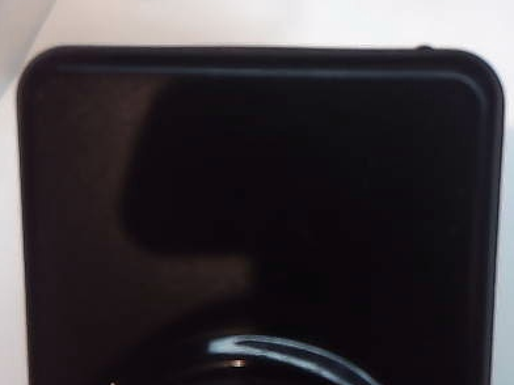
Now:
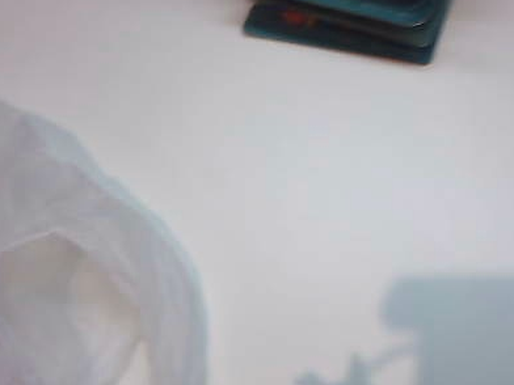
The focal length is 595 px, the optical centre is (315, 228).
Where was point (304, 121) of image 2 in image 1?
out of view
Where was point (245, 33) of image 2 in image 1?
out of view
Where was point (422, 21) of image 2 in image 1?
out of view
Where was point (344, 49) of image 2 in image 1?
out of view
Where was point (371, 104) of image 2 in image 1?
out of view
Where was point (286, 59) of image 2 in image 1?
out of view
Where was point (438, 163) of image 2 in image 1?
out of view
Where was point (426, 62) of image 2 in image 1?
out of view
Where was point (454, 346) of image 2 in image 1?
out of view
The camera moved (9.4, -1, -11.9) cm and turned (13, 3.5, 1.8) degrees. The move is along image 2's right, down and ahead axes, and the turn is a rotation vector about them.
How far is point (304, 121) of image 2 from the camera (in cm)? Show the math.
In image 1: out of view, so can't triangulate
Depth by eye ≈ 37.3 cm
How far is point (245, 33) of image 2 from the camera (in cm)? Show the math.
In image 1: out of view, so can't triangulate
Depth by eye ≈ 39.9 cm
